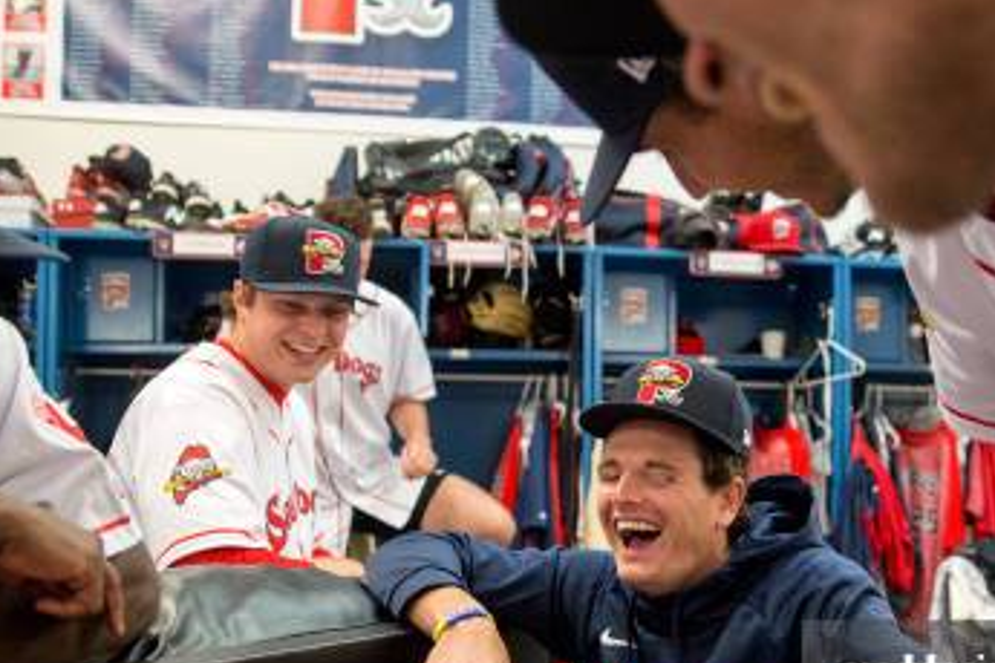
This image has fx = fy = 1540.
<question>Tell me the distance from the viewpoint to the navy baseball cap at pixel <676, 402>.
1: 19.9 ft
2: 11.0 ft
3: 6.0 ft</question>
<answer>3</answer>
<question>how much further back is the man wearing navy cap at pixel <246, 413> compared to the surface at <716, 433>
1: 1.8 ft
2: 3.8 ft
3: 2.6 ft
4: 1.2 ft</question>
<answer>3</answer>
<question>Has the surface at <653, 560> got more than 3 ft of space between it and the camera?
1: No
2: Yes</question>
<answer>2</answer>
